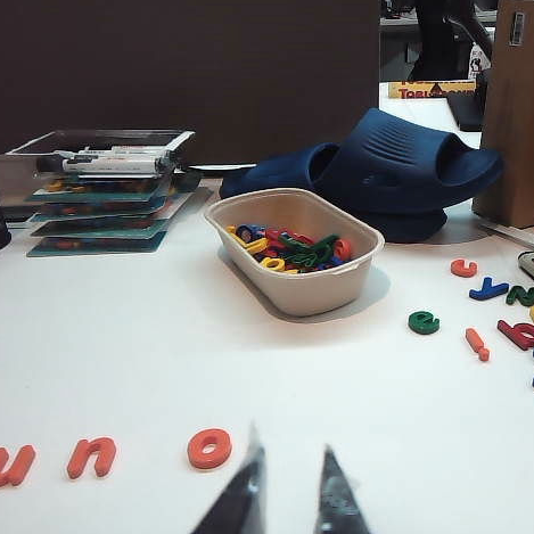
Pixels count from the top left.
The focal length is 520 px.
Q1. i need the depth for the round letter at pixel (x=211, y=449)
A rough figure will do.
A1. 30 centimetres from the camera.

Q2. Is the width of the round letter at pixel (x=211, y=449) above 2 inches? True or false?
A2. false

